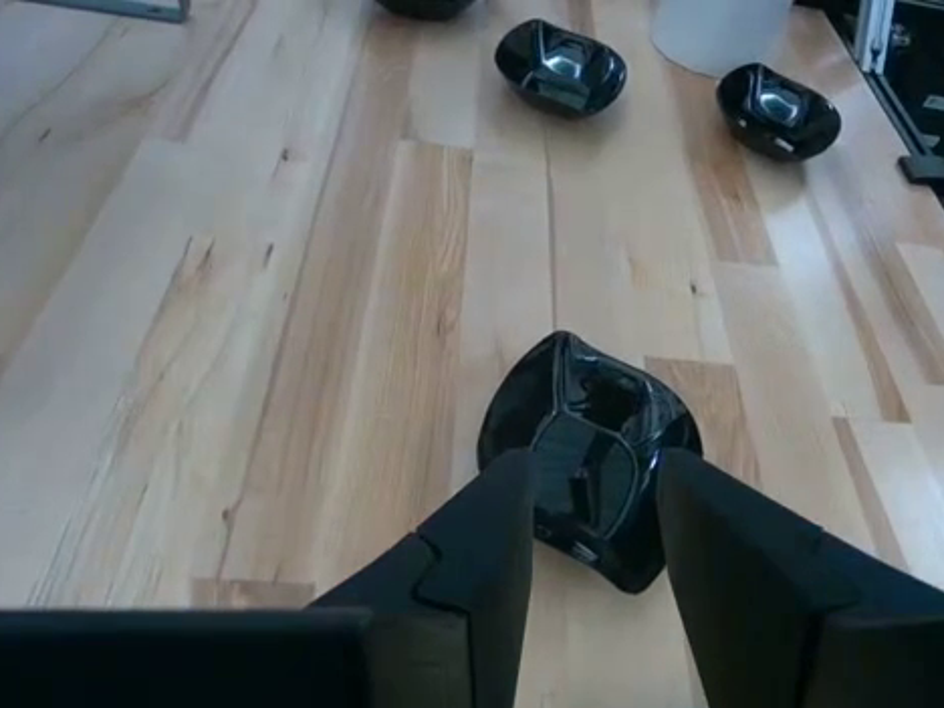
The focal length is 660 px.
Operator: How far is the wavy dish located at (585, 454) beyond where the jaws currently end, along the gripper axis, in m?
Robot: Around 0.112 m forward.
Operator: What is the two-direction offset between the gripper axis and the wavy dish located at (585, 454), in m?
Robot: Go 0.005 m right and 0.052 m down.
